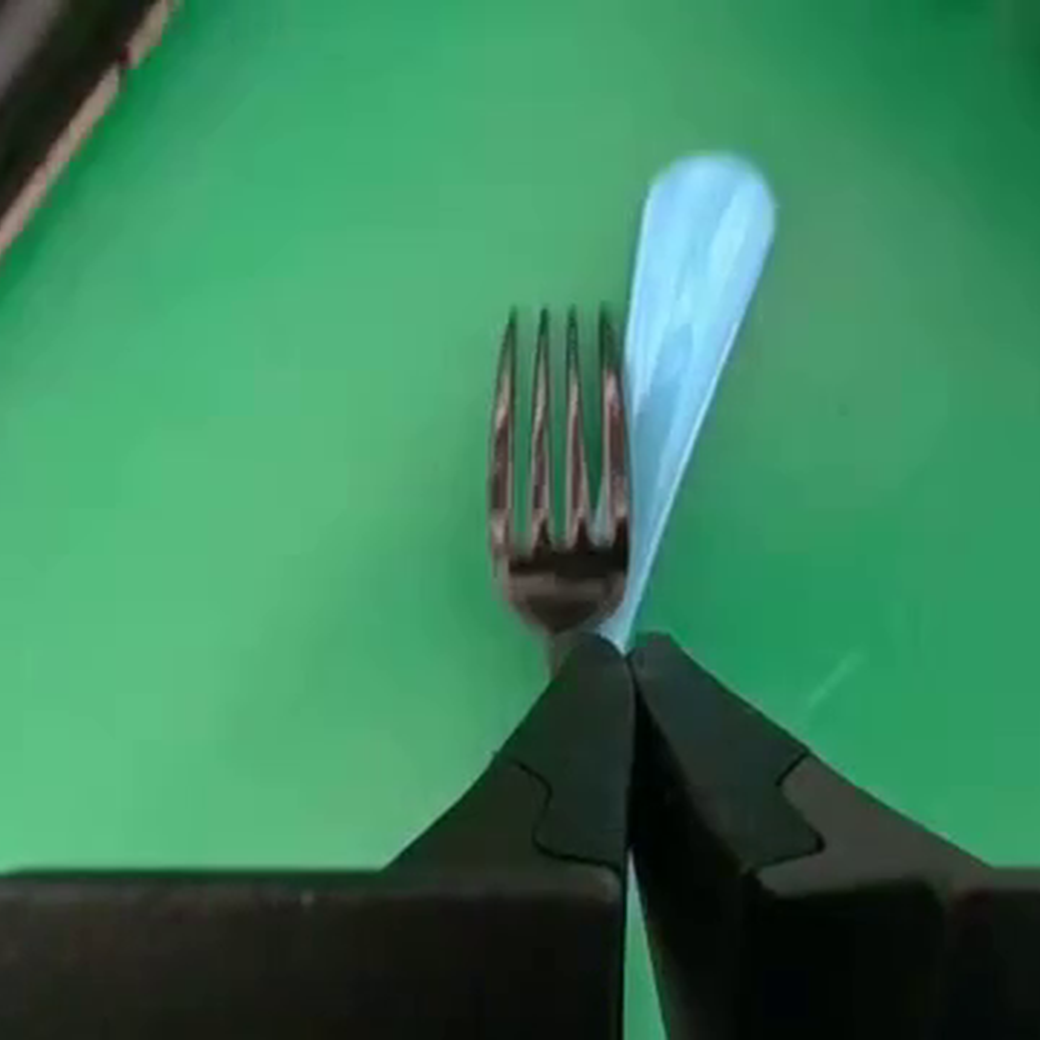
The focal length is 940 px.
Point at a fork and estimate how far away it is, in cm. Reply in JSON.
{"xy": [561, 567], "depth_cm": 15.2}
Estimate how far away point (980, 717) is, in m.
0.17
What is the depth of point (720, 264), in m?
0.15
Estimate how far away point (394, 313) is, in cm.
16.6
